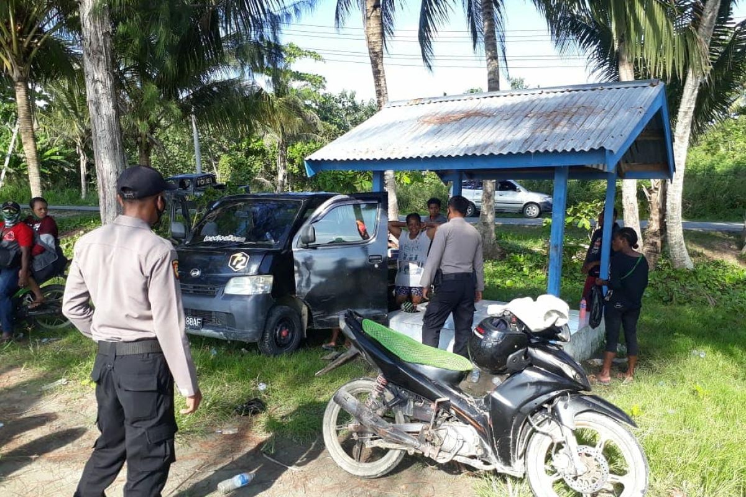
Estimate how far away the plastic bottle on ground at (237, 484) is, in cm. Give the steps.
Endpoints: (217, 490), (254, 475)
Real size ≈ 25.1 cm
Size in pixels = sqrt((254 - 217)^2 + (490 - 475)^2) = 40 px
Focal length ≈ 570 px
Distance = focal length * real size / size in pixels = 570 * 25.1 / 40 = 357.7 cm
